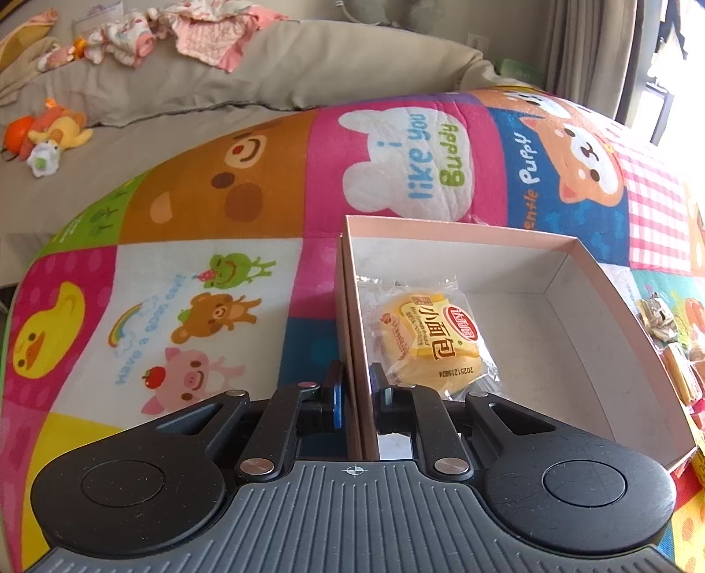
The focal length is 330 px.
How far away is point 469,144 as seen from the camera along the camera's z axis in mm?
299

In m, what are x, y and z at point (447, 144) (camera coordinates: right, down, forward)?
(0.091, -0.147, 0.297)

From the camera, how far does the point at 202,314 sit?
231mm

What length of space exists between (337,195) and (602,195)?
317mm

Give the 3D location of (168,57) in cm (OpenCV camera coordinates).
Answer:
(-55.6, -69.6, 67.2)

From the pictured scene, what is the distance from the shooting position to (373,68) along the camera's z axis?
0.750 m

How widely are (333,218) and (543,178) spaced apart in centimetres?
23.1

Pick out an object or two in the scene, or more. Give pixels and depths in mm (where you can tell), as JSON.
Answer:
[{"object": "open pink cardboard box", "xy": [581, 264], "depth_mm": 208}, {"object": "clear packet", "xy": [429, 337]}]

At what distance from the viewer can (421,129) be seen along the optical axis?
301 millimetres

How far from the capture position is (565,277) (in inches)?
8.77

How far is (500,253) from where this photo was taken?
0.729ft

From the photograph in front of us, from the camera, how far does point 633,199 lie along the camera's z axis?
12.15 inches

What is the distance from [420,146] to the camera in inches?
11.63

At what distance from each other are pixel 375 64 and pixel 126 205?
0.760 meters

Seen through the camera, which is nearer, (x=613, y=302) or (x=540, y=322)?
(x=613, y=302)

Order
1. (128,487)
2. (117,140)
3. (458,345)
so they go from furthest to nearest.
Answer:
(117,140)
(458,345)
(128,487)

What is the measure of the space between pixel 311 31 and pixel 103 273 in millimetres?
816

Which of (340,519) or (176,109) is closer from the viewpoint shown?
(340,519)
